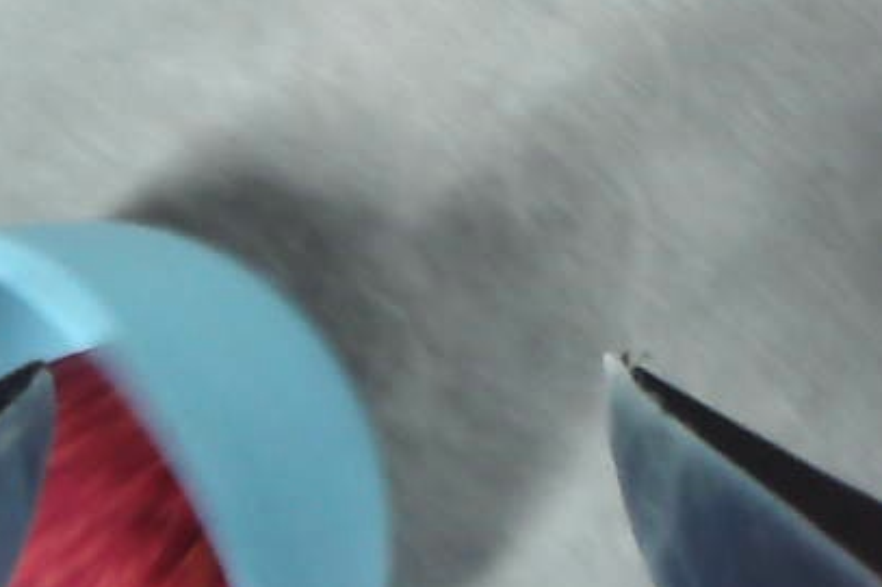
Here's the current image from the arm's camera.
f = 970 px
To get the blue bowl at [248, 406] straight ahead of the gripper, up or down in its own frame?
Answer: down
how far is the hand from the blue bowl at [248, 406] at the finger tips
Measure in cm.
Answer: 5.8 cm
